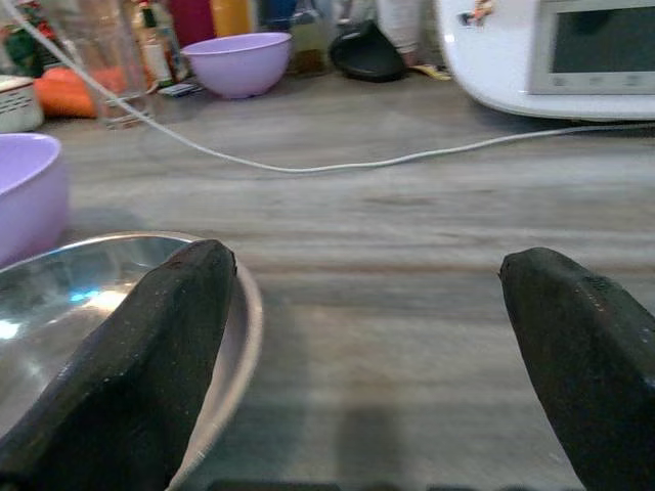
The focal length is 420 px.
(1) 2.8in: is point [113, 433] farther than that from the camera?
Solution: No.
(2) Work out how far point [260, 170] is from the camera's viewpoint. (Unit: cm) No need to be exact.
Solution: Approximately 31cm.
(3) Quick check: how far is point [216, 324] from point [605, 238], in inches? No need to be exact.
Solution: Approximately 8in.
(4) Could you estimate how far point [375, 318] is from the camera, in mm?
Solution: Approximately 172mm.
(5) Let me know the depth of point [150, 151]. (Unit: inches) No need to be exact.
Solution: Approximately 15in.
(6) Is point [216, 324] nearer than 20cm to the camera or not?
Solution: Yes.
